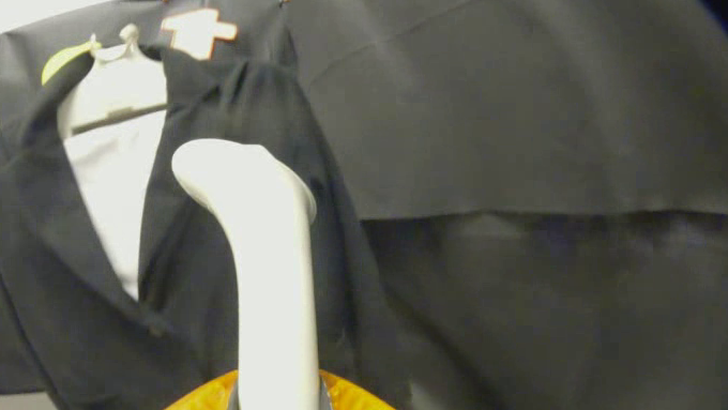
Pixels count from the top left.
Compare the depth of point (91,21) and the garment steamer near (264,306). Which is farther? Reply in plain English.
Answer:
Point (91,21) is more distant.
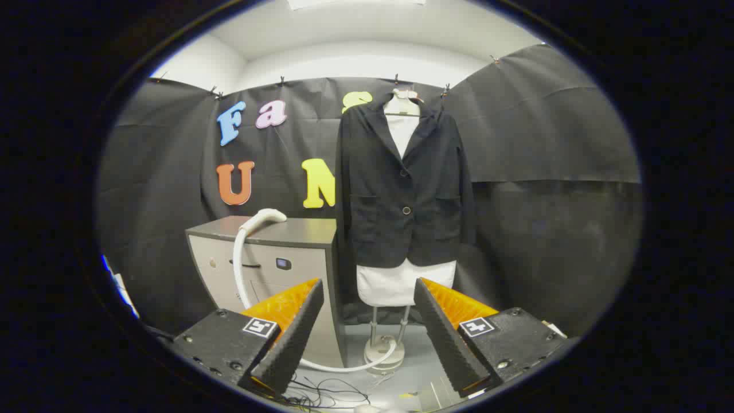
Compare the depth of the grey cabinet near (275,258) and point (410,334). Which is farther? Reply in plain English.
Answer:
Point (410,334) is more distant.
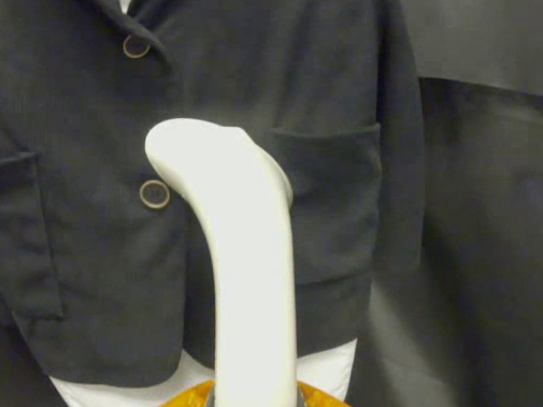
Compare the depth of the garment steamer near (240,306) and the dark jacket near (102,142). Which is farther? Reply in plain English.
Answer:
The dark jacket is more distant.
